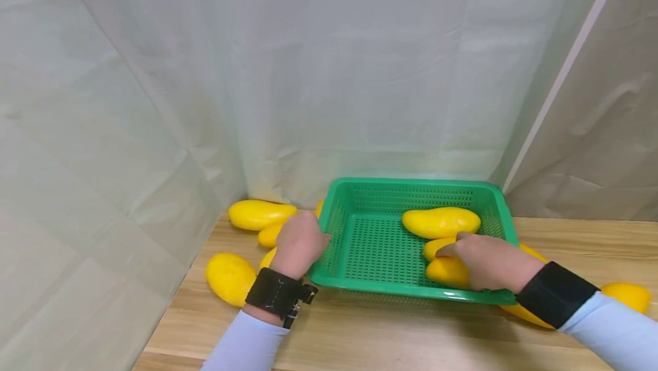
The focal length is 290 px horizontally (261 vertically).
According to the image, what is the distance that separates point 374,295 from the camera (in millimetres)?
543

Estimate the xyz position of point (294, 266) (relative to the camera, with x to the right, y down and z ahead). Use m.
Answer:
(-0.046, 0.123, 0.408)

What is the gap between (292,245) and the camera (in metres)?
0.43

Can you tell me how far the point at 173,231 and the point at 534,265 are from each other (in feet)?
2.05

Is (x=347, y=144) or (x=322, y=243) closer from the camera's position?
(x=322, y=243)

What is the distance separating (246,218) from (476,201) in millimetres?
506

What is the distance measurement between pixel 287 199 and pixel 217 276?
237mm

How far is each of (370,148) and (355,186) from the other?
0.402 feet

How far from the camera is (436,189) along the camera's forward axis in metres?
0.61

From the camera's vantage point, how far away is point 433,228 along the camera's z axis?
586 mm

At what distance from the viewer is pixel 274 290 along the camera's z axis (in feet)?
1.27

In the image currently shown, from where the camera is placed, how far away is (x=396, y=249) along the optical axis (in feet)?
2.00

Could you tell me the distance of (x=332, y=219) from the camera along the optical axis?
2.015 feet

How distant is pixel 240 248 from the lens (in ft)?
2.20

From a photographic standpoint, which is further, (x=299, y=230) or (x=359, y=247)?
(x=359, y=247)

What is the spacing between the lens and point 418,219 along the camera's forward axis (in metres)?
0.60

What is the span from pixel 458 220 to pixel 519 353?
0.834 ft

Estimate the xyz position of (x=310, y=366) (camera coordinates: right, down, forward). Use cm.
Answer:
(-2.9, 32.4, 48.1)

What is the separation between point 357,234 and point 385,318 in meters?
0.20

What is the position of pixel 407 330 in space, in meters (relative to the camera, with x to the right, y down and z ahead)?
(0.135, 0.276, 0.497)

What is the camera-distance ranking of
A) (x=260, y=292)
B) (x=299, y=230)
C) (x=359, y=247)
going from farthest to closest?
1. (x=359, y=247)
2. (x=299, y=230)
3. (x=260, y=292)

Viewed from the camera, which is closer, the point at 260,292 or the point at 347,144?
the point at 260,292

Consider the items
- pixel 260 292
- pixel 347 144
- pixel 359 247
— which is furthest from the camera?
pixel 359 247
